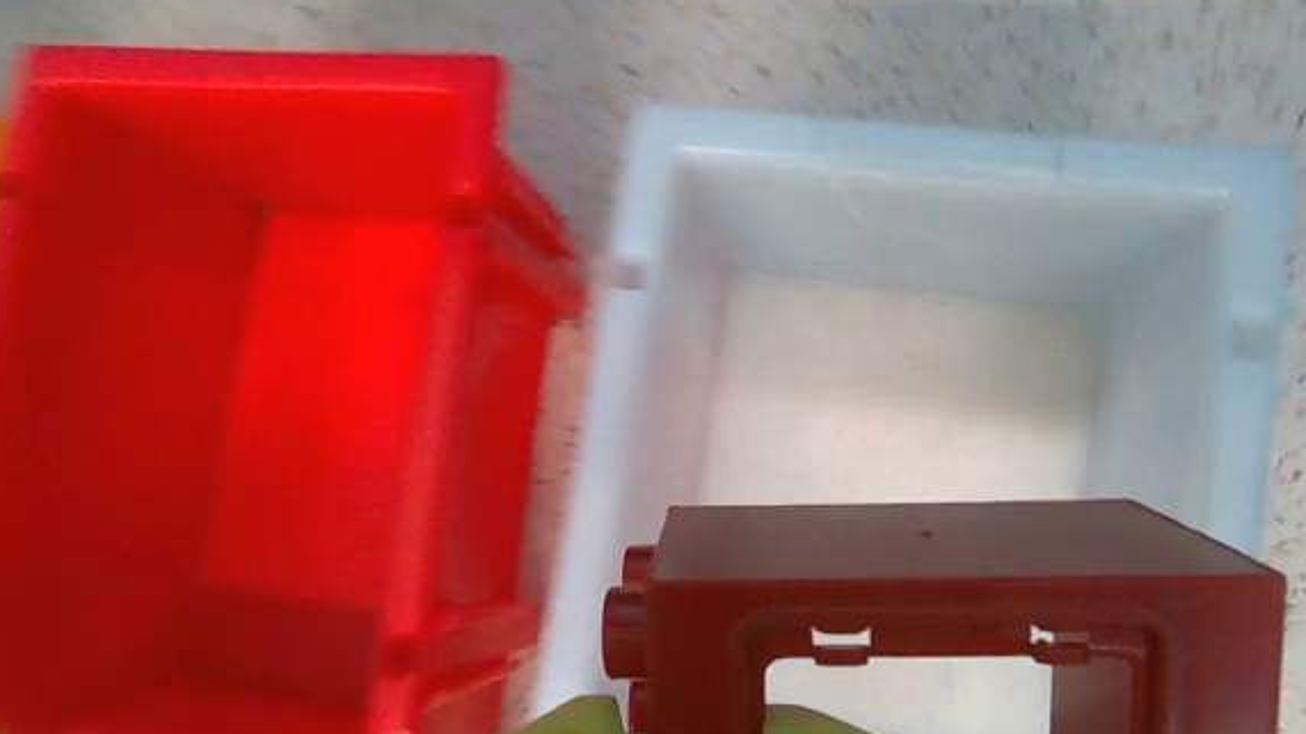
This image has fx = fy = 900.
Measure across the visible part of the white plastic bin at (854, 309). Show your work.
True size ≈ 12.0 cm
Opposite edges: (585, 407), (1267, 457)
Size in the image = √((1267 − 585)² + (457 − 407)²) = 684 px
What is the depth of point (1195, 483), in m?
0.158
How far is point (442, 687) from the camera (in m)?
0.177
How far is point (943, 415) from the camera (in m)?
0.234
